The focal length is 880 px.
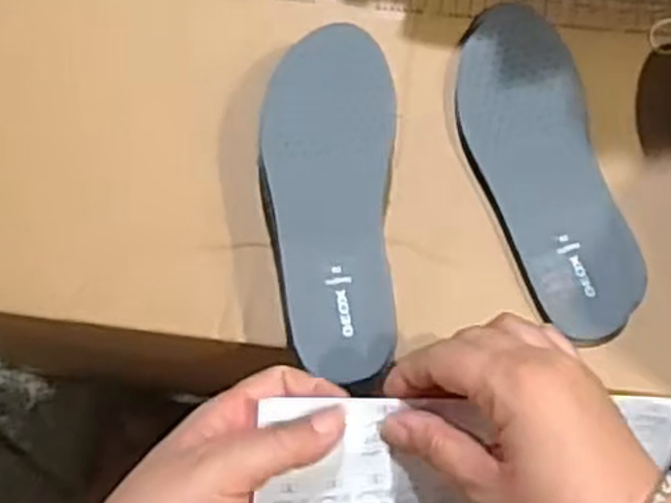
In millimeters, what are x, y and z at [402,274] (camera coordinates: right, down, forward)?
(38, 12, 490)

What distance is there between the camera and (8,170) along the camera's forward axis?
512 mm

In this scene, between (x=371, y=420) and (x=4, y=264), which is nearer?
(x=371, y=420)

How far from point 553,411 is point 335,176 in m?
0.179

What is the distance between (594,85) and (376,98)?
5.41 inches

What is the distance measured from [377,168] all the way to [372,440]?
0.143 meters

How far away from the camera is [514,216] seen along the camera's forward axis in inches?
19.08

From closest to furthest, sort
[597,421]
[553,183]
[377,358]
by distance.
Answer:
[597,421], [377,358], [553,183]

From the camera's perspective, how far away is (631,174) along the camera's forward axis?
0.493 meters

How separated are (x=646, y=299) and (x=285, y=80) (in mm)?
230

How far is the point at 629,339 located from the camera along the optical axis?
18.46 inches

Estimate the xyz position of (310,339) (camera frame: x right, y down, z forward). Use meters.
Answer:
(-0.012, 0.042, 0.437)

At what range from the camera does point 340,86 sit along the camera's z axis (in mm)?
472

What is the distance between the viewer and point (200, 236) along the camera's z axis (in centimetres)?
50.3

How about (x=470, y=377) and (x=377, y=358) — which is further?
(x=377, y=358)

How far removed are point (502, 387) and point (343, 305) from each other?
121mm

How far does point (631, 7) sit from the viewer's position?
1.717ft

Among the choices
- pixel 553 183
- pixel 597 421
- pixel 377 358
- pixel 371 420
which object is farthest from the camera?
pixel 553 183

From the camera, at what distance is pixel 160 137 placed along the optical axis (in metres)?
0.520

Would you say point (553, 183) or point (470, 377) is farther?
point (553, 183)

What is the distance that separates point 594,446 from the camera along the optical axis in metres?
0.330

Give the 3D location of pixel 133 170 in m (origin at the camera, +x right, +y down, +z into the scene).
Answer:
(-0.117, -0.048, 0.516)

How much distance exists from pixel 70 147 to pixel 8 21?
0.094 meters
